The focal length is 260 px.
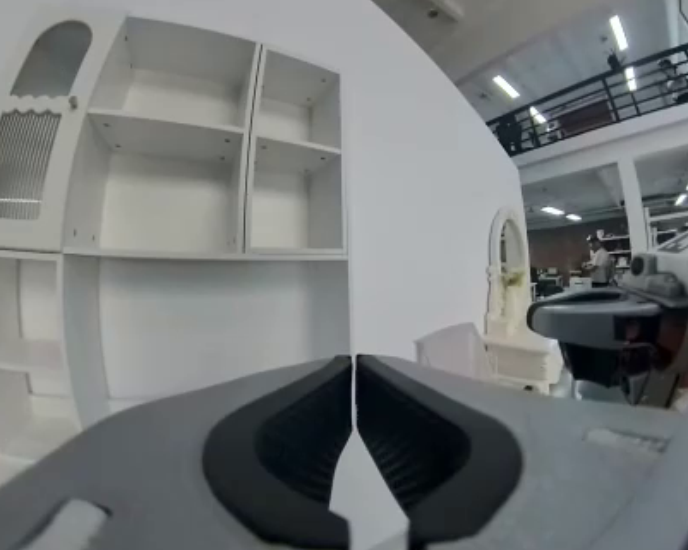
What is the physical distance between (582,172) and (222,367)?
455.7cm

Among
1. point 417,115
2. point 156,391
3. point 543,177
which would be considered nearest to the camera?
point 156,391

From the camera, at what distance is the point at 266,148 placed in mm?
664

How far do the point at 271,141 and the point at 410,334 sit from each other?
3.280ft

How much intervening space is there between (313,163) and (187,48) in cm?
55.6

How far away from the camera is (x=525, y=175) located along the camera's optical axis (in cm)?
333.3

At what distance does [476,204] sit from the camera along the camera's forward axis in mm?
1500

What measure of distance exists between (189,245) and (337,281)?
0.467 meters

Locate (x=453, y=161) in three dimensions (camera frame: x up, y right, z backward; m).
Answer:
(0.669, 0.665, -1.380)

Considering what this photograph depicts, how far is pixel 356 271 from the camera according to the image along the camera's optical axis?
1.030 m

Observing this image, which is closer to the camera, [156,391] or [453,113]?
[156,391]

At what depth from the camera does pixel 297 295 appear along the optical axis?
0.924m

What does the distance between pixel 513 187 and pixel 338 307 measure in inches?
77.28

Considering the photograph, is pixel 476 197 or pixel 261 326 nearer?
pixel 261 326

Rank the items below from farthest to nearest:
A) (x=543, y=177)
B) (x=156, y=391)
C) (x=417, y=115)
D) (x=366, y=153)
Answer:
(x=543, y=177) > (x=417, y=115) > (x=366, y=153) > (x=156, y=391)

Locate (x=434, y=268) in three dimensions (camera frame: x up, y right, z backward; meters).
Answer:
(0.027, 0.461, -1.276)

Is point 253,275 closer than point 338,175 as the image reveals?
No

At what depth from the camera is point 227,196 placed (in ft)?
2.554

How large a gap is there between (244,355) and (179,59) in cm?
99.7

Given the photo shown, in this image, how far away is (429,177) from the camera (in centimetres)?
125.9

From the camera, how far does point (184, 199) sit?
2.335 feet

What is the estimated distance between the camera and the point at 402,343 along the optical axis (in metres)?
1.173

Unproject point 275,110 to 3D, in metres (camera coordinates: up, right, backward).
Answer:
(0.614, -0.268, -0.840)
